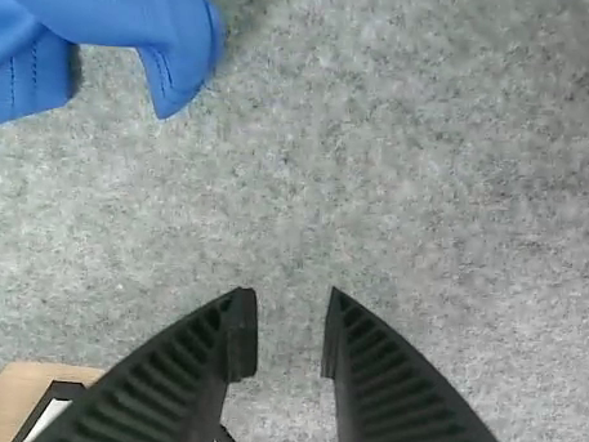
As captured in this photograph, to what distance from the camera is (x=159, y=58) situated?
17.9cm

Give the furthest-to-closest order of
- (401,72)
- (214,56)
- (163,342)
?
(401,72) → (214,56) → (163,342)

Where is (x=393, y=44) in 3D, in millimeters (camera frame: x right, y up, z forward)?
(34, 60, 198)

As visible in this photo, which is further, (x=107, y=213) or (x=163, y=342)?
(x=107, y=213)

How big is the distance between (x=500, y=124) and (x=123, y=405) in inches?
6.60

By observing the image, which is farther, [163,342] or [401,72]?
[401,72]

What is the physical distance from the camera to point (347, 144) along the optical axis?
0.700 ft

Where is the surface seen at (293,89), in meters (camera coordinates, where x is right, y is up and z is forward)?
(0.000, 0.047, 0.205)

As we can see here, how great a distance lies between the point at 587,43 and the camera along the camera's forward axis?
0.20 metres

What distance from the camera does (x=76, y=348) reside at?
0.25 metres

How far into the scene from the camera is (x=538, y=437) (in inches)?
10.66

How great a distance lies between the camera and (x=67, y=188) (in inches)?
8.73

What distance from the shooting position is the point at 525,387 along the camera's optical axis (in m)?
0.26

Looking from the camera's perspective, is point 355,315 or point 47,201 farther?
point 47,201

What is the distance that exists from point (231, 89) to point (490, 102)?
0.303ft

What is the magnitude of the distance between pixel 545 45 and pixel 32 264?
21.0 cm

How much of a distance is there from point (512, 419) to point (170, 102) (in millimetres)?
205

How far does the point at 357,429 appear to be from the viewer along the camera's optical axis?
92 millimetres

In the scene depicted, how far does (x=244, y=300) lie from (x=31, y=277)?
145 mm

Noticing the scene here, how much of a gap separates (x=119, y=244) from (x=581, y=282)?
0.19 meters

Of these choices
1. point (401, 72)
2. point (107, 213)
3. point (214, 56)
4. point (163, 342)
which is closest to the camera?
point (163, 342)

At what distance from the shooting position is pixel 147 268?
23.6 cm

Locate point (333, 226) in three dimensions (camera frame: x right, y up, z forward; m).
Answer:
(0.015, -0.002, 0.227)
